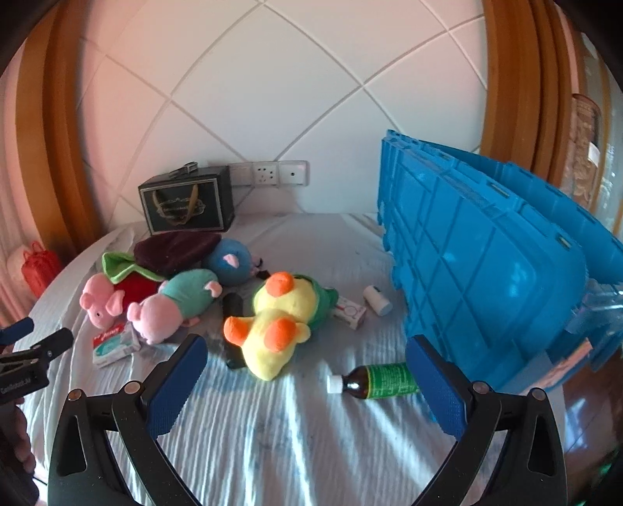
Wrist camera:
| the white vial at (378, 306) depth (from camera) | 41.3 cm |
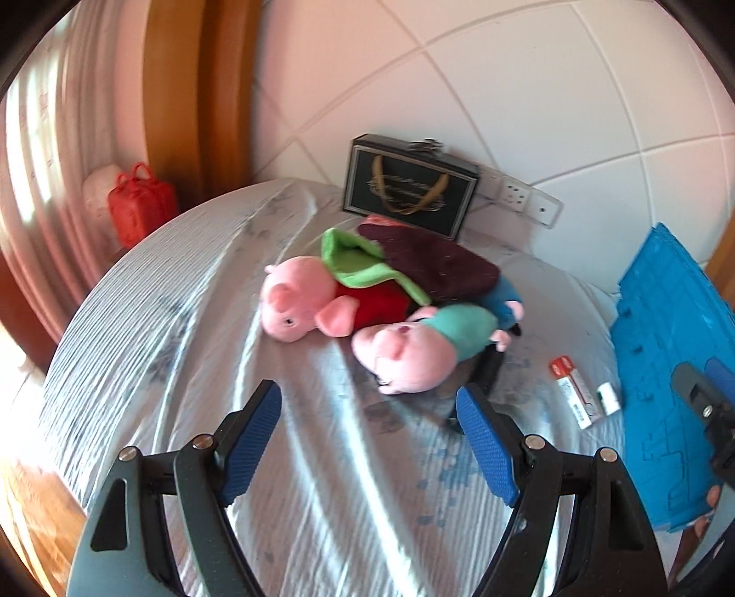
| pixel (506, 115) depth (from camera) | 45.2 cm |
